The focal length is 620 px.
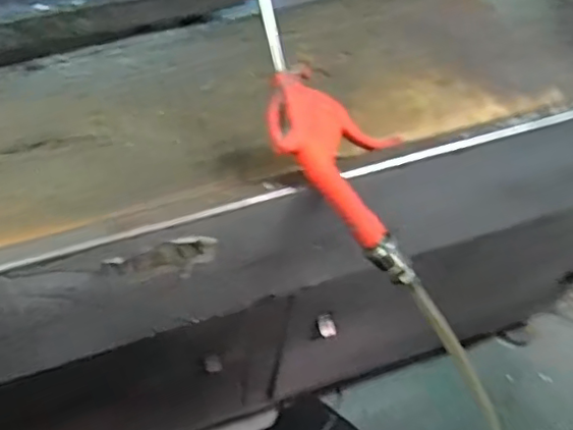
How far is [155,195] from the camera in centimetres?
43.7

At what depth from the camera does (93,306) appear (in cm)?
43.4

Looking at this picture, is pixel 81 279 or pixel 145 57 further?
pixel 145 57

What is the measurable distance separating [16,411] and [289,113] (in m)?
0.567

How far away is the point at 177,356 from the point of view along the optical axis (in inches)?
32.97

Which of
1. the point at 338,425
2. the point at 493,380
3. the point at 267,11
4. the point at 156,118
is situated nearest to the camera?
the point at 267,11

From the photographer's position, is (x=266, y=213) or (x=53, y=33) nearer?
(x=266, y=213)

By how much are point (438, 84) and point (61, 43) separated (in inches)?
12.35

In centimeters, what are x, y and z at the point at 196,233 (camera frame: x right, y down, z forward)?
(-6.0, 1.3, 40.9)

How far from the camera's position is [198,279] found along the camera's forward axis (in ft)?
1.535

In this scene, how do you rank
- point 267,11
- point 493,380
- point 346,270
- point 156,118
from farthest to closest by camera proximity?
point 493,380, point 346,270, point 156,118, point 267,11

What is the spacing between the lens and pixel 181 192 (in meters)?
0.441

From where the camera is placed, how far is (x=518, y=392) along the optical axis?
139.9cm

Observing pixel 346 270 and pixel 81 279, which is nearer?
pixel 81 279

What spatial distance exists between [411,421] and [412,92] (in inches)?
34.35

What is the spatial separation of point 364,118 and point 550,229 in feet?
2.249

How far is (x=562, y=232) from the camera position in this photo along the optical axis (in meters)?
1.089

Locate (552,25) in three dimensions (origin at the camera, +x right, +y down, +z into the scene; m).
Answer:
(0.256, -0.184, 0.647)

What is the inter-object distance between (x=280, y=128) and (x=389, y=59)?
0.577 ft

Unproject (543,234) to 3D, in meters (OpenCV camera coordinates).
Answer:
(0.414, 0.034, 1.067)

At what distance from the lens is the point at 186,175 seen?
1.493 feet

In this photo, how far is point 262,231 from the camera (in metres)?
0.455

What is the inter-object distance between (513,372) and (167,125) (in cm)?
116.5
